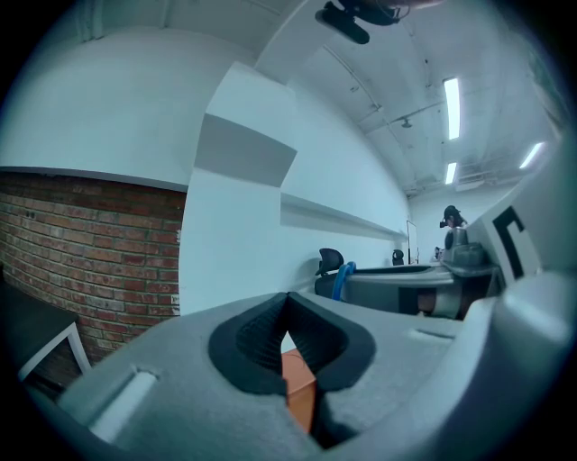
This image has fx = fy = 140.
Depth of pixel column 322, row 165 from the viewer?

98.3 cm

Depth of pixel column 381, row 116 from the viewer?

142.5 cm

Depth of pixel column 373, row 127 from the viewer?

166.7 cm

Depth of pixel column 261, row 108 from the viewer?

47.9 cm

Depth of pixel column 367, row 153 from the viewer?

170.4 cm

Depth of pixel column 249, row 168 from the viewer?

55.5 cm

